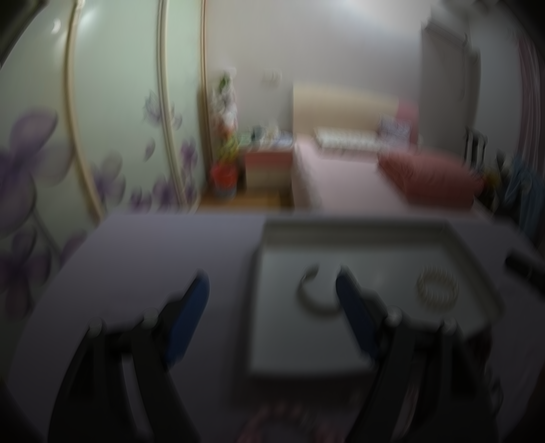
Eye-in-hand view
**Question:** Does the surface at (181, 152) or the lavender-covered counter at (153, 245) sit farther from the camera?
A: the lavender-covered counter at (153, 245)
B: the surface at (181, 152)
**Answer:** B: the surface at (181, 152)

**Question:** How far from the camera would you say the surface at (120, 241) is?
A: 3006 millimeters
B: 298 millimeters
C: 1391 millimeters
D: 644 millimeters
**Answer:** B: 298 millimeters

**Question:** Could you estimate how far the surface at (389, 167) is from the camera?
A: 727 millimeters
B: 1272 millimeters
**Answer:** B: 1272 millimeters

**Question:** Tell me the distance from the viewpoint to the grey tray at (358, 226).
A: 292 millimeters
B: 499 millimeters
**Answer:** A: 292 millimeters

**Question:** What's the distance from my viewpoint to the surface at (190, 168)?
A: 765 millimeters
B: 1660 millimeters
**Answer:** B: 1660 millimeters

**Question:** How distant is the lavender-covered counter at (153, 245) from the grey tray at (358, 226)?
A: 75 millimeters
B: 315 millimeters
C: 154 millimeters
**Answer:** B: 315 millimeters

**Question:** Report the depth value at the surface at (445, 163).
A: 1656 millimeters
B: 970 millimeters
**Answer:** B: 970 millimeters

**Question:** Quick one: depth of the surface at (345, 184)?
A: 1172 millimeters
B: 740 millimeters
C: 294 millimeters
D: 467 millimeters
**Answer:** A: 1172 millimeters

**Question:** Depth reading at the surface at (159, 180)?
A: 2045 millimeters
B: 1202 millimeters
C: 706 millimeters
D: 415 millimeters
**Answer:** B: 1202 millimeters

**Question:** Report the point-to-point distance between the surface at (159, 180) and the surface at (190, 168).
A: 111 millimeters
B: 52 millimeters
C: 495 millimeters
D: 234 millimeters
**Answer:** C: 495 millimeters

